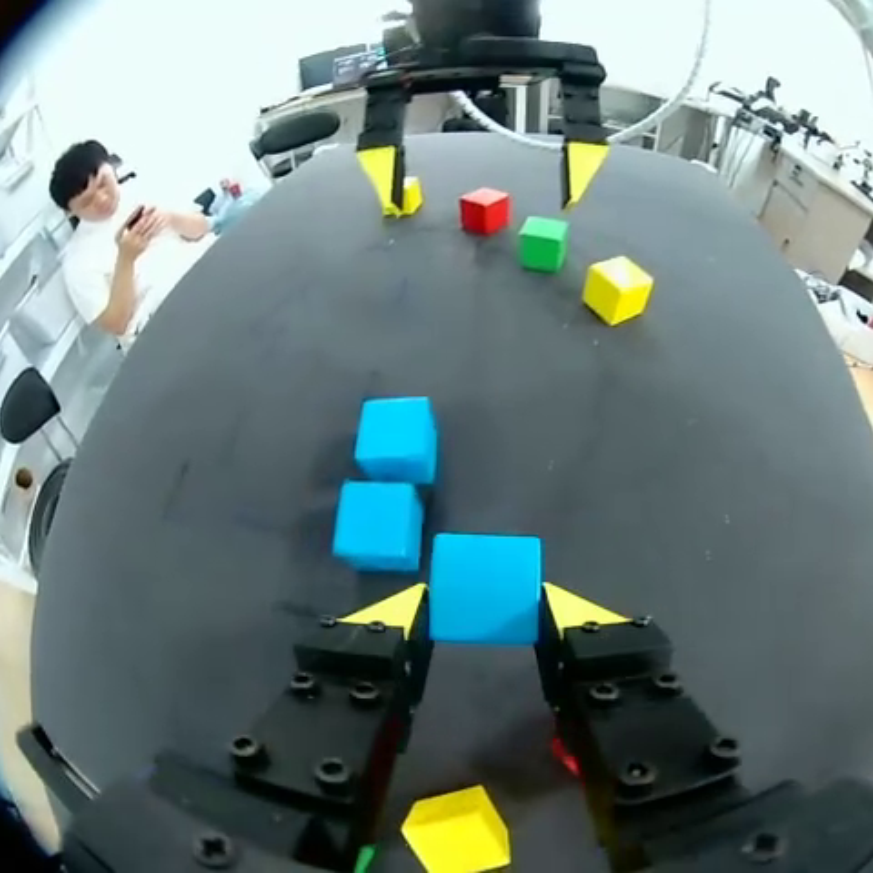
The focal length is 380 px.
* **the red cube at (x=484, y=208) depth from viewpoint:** 0.26m
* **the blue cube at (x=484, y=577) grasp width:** 0.03m
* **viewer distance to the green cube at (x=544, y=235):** 0.24m
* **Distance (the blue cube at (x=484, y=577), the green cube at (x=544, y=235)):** 0.23m
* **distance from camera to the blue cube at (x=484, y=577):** 0.10m
